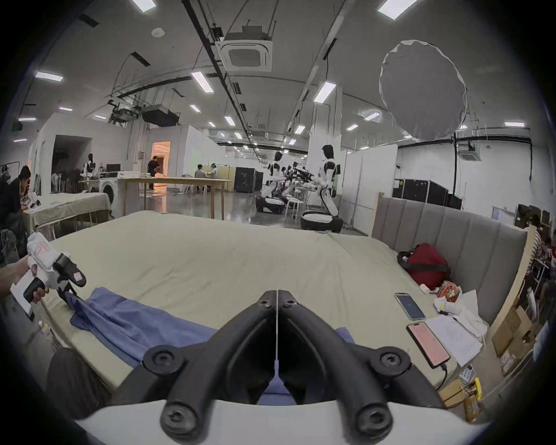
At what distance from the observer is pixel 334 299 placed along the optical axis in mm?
438

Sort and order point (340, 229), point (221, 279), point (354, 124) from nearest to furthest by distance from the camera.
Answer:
point (221, 279) < point (340, 229) < point (354, 124)

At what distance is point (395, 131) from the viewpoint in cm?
624.5

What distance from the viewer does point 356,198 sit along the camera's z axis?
10.793 feet

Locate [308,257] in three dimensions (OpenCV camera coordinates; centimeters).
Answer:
(13.8, 15.7, 73.0)

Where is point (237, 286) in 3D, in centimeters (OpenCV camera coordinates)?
(-11.8, 18.9, 45.0)

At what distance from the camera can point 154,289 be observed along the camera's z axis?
346mm

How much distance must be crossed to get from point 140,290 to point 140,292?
0.012 m

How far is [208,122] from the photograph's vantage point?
6.953 m

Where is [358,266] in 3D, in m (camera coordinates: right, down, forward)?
(0.365, 0.198, 0.669)

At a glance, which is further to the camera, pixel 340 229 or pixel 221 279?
pixel 340 229

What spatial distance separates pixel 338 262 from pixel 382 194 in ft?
2.707

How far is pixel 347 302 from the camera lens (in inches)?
16.67

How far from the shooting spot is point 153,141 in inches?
217.67

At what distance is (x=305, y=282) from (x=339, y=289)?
119mm

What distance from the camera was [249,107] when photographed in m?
7.175

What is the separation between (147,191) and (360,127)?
10736mm

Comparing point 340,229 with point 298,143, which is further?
point 298,143

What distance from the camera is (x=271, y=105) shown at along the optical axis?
6.795 m

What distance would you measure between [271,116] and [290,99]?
1.716 meters

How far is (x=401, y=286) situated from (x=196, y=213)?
3.721 metres

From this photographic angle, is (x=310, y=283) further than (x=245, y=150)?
No

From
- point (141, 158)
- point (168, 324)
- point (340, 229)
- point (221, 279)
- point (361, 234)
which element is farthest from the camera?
point (141, 158)
